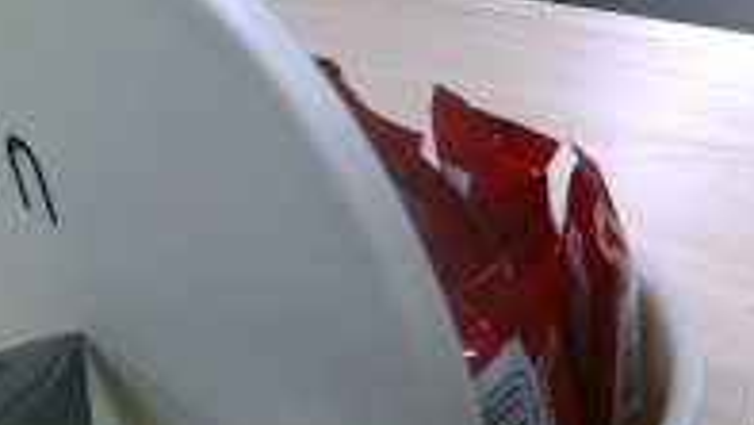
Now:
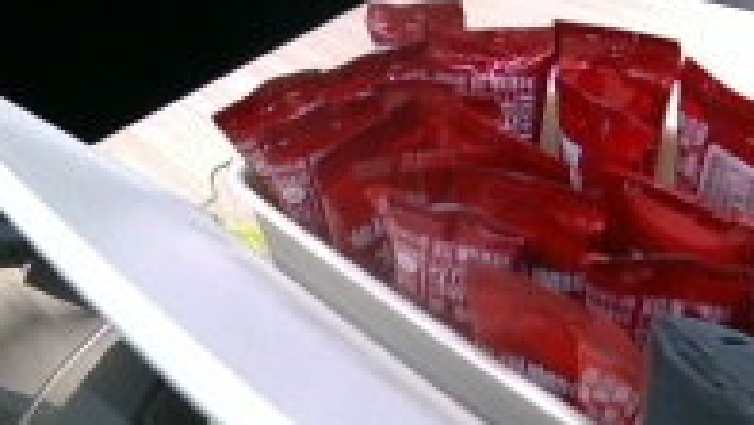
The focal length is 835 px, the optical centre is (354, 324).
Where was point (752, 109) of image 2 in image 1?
[395, 132]
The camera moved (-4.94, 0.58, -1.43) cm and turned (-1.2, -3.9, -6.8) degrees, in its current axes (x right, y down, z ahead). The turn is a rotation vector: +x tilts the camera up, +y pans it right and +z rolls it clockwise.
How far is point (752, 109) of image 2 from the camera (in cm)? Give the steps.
Match in image 1: (395, 132)
Lens distortion: small
Corrected for the turn = (395, 132) rotated by (1.2, 3.9, 6.8) degrees = (476, 122)
Shift in x = 476 - 752 = -276 px
Pixels from centre = 476 - 354 = 122 px
Depth = (focal length * move right - pixels from centre * move ahead) / shift = (835 * (-4.94) - 122 * (-1.43)) / (-276) = (-4124.9 - (-174.46)) / (-276) = -3950.44 / (-276) = 14.3 cm
